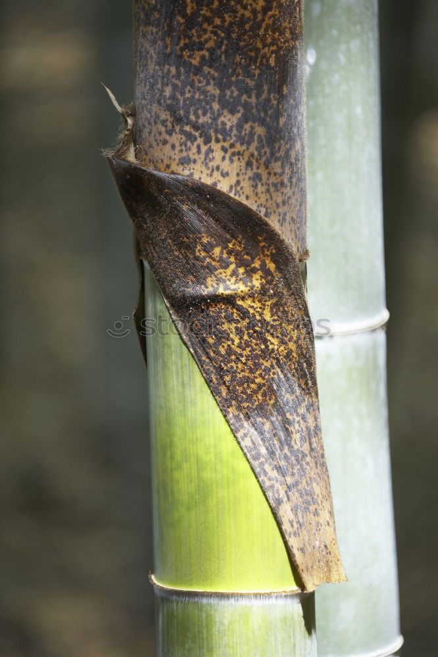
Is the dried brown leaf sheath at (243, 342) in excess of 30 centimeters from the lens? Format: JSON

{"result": true}

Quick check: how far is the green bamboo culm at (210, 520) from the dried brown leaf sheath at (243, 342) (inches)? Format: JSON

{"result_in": 4.3}

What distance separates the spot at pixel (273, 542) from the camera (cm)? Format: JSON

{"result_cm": 71.4}

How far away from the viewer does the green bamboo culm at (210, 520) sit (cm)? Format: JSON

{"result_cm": 71.8}

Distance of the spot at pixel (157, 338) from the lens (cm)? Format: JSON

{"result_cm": 72.9}

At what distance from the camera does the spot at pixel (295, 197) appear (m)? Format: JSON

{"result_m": 0.734}

